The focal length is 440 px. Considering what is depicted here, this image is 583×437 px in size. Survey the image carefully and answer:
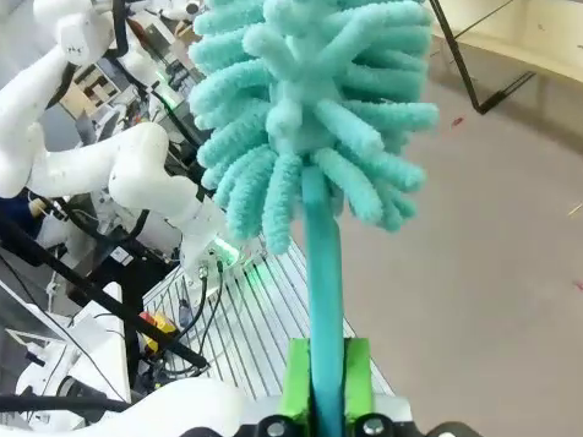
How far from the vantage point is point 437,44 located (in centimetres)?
99.7

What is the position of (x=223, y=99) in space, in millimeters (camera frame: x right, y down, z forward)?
(-19, -33, 121)

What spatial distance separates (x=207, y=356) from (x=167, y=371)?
131 mm

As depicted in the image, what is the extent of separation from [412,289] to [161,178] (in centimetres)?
62.9

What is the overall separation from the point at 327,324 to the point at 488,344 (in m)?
0.46

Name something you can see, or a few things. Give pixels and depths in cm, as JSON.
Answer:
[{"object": "fluffy blue-green duster", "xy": [304, 56], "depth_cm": 10.4}]

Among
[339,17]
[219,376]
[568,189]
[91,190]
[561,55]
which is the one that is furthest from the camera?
[91,190]

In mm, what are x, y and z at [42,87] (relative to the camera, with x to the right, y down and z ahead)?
(-531, -284, 815)

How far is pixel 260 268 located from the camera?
107.4 centimetres

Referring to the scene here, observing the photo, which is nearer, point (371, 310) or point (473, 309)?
point (473, 309)

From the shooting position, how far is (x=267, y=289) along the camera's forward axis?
1011mm

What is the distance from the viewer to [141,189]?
0.93 metres

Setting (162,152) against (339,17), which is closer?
(339,17)

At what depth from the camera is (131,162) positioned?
933mm

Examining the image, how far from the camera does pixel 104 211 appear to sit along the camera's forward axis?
289.0 centimetres

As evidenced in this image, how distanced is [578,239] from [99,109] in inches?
133.22

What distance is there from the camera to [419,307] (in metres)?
0.58

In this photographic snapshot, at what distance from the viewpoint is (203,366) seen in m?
0.81
